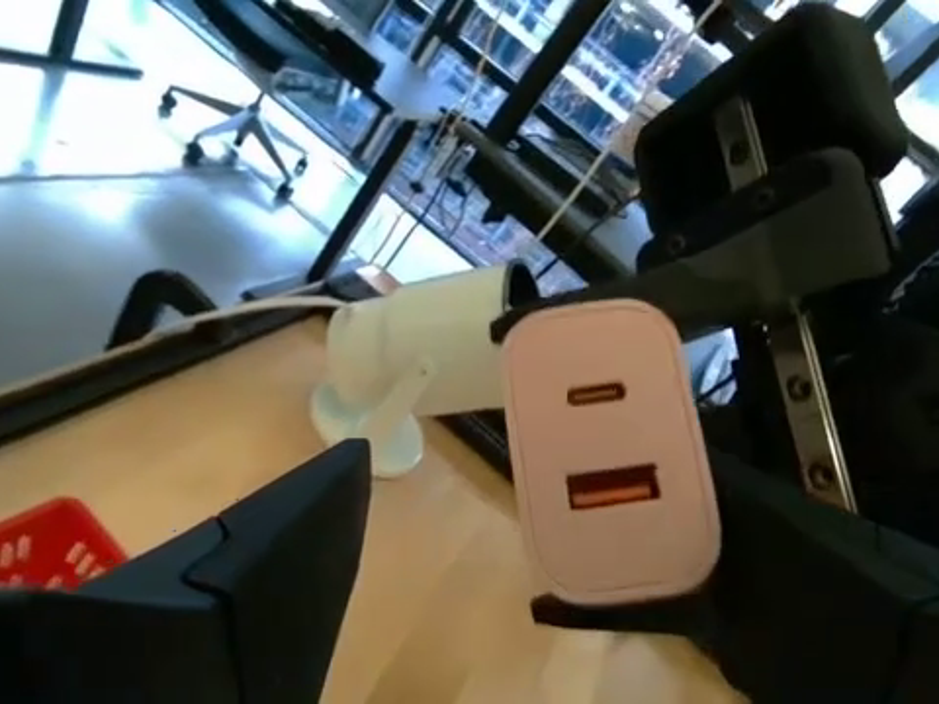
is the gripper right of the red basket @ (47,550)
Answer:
Yes
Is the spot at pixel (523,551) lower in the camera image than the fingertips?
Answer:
Yes
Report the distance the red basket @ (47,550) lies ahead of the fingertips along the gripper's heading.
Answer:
136 mm
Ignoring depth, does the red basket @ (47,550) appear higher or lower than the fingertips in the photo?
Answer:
Lower
